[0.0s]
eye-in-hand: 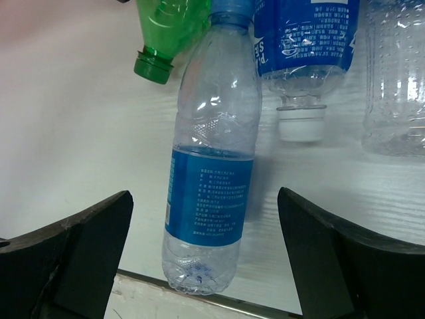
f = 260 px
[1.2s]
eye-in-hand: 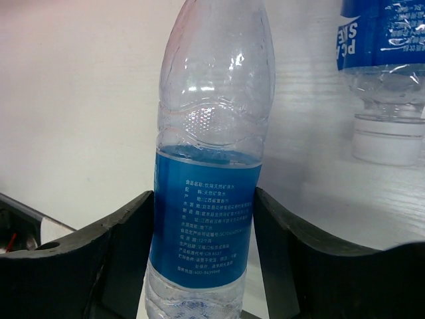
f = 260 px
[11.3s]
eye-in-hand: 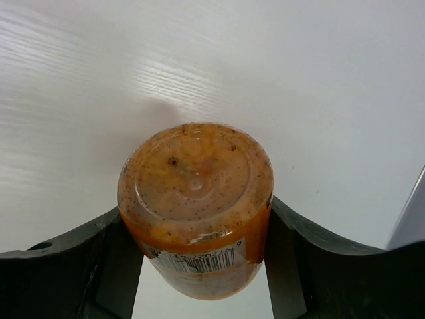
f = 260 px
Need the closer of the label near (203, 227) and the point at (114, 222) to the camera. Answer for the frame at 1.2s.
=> point at (114, 222)
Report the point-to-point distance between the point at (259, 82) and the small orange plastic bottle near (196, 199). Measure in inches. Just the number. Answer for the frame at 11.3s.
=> 5.1
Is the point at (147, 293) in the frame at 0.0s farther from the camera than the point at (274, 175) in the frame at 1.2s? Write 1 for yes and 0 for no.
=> 1
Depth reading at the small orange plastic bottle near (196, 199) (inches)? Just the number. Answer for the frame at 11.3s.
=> 3.9
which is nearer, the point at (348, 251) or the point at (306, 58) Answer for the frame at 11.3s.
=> point at (348, 251)
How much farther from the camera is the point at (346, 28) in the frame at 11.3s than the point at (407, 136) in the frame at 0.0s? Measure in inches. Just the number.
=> 1.4
